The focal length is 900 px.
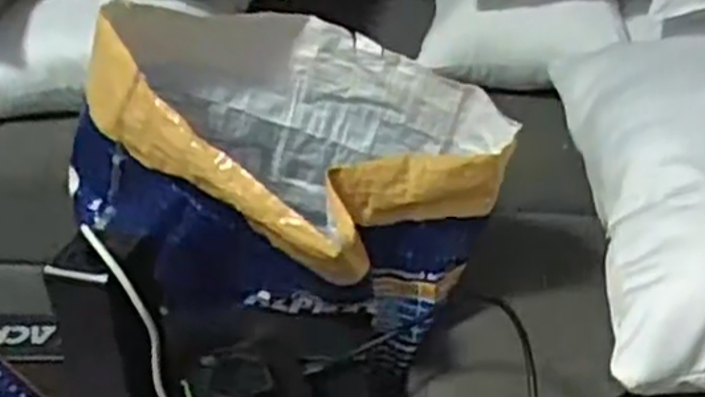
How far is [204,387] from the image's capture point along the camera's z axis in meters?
0.629

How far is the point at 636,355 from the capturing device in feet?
2.211

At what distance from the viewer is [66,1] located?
3.720 ft

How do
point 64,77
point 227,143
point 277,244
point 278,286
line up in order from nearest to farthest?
point 277,244 < point 278,286 < point 227,143 < point 64,77

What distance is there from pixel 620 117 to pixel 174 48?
0.417 meters

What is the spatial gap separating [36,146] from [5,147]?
3.5 centimetres

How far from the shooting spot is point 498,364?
741 millimetres

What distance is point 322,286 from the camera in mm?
686

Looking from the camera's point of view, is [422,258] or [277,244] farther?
[422,258]

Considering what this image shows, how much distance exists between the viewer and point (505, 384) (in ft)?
2.369

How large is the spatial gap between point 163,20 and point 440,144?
0.256 metres

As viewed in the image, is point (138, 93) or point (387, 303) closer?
point (138, 93)

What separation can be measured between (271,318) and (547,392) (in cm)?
23.4

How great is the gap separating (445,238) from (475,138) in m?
0.101

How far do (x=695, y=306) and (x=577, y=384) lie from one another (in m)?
0.117

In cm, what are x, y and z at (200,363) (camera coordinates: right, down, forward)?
(-10.7, 11.8, 64.9)

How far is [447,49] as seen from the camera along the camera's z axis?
1.167 meters

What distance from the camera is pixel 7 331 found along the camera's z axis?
73.4cm

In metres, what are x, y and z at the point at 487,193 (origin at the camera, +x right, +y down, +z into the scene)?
(0.107, -0.004, 0.703)

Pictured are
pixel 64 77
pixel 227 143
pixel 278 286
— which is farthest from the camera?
pixel 64 77

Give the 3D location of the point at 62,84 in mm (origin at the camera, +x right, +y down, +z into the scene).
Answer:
(-348, -139, 1110)

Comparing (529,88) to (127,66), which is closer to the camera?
(127,66)

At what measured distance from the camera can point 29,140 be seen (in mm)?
1115
